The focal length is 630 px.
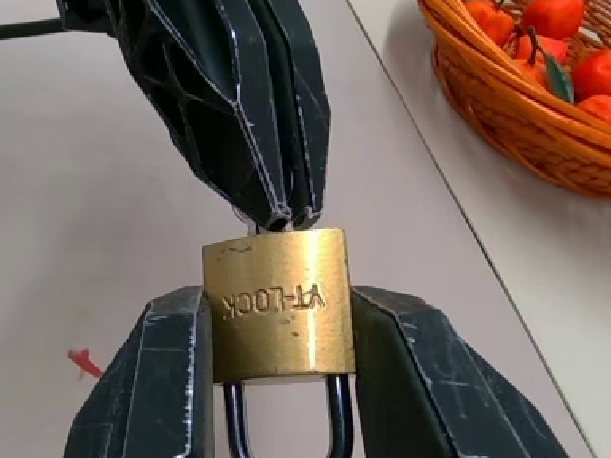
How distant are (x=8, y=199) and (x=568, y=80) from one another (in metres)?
0.322

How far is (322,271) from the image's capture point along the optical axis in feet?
0.340

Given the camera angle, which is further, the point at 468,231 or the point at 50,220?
the point at 468,231

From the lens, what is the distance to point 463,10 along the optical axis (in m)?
0.369

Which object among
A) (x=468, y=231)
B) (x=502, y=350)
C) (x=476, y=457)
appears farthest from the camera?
(x=468, y=231)

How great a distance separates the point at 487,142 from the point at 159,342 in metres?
0.363

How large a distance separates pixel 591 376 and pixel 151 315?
0.967 ft

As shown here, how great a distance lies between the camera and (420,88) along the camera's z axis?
424 mm

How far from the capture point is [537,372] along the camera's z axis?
31.4 centimetres

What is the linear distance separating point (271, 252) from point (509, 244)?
0.287 meters

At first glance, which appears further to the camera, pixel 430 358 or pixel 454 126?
pixel 454 126

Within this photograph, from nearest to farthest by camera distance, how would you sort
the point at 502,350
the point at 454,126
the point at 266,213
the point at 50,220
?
the point at 266,213
the point at 50,220
the point at 502,350
the point at 454,126

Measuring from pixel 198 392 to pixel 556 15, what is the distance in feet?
1.518

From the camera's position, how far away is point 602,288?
0.373 metres

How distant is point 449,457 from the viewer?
65mm

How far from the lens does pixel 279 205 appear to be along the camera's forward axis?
4.00 inches

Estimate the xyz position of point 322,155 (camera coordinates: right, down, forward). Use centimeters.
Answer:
(0.3, -1.3, 11.1)

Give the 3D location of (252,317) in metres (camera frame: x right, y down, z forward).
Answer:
(-0.009, 0.014, 0.101)

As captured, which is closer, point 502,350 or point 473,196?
point 502,350

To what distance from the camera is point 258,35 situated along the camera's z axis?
11.2 centimetres

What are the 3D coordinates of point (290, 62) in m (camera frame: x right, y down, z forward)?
(-0.003, -0.029, 0.115)

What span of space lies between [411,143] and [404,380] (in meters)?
0.321

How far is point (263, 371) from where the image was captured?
0.098m
